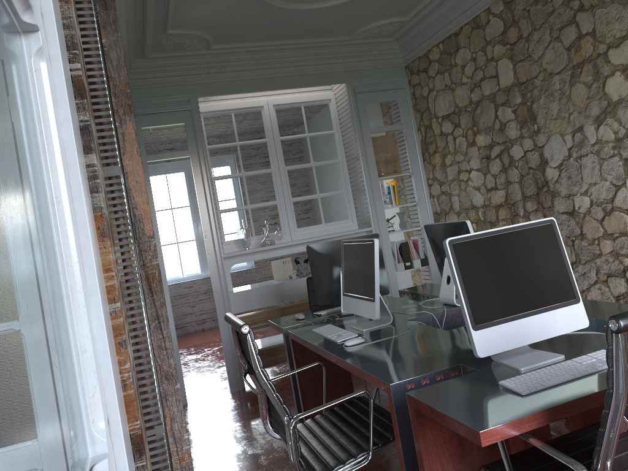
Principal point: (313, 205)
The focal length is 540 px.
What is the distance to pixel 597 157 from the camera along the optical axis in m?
3.51

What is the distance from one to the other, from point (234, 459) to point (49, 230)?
3.27m

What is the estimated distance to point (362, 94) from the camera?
17.8 feet

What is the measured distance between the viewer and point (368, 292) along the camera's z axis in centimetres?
286

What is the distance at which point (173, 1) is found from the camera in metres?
3.69

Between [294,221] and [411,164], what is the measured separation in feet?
4.34

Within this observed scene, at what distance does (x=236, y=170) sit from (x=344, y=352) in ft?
10.3

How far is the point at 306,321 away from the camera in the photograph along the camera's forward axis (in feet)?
11.4

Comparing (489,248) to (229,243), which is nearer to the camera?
(489,248)

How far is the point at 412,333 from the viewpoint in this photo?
2654 mm

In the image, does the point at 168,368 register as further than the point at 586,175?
No

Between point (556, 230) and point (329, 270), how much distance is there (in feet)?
5.69

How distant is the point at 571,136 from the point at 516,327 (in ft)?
7.45

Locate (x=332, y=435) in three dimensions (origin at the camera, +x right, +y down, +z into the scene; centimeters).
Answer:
(8, 99, 233)

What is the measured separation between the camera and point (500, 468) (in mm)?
1729

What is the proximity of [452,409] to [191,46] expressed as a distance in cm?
382

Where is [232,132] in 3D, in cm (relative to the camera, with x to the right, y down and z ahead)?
(-80, -72, 538)

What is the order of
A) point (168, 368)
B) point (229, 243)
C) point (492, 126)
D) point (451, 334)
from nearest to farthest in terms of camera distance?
point (168, 368) < point (451, 334) < point (492, 126) < point (229, 243)

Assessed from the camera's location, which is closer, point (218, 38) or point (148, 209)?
point (148, 209)

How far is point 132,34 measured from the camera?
159 inches

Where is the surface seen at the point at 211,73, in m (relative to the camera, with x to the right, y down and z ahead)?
(-0.93, -1.19, 4.92)

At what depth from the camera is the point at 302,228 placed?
549 centimetres

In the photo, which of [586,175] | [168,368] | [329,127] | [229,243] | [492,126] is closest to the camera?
[168,368]
